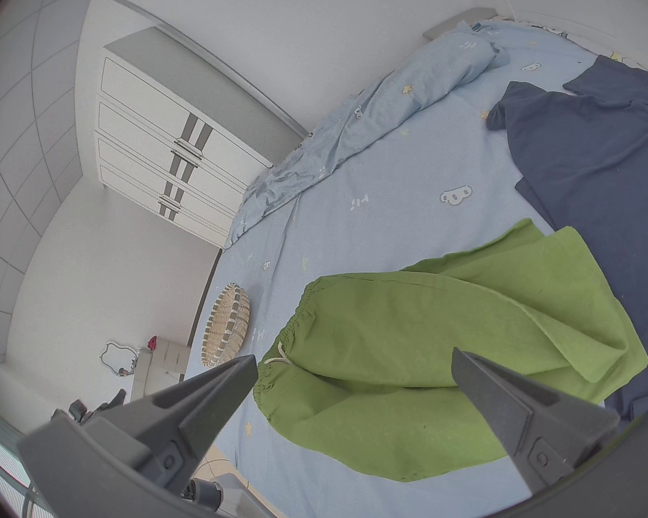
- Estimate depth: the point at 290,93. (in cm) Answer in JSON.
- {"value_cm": 132.4}
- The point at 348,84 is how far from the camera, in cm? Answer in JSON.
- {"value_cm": 120.0}
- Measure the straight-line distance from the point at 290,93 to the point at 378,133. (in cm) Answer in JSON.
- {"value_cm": 125.5}
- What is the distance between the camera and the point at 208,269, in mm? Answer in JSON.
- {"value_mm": 3154}
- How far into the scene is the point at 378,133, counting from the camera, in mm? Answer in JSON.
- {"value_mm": 533}
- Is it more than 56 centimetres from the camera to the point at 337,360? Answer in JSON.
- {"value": false}
